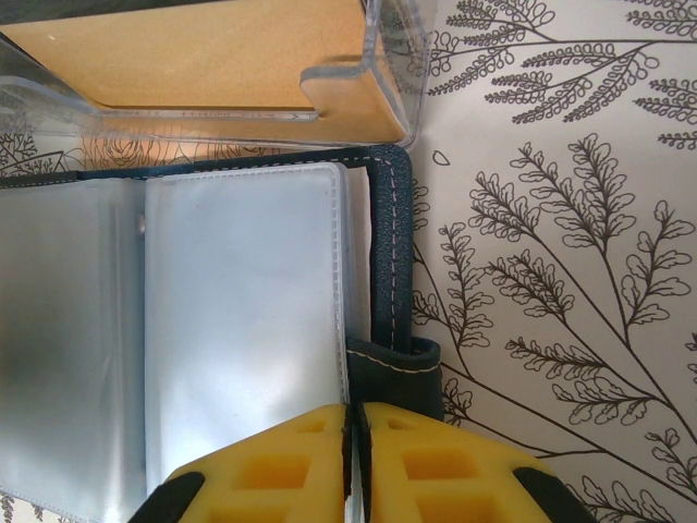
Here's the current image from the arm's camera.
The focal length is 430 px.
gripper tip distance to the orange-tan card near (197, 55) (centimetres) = 8.2
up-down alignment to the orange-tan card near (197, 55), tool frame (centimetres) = up: 7.3
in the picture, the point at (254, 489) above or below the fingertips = below
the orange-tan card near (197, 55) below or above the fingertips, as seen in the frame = above
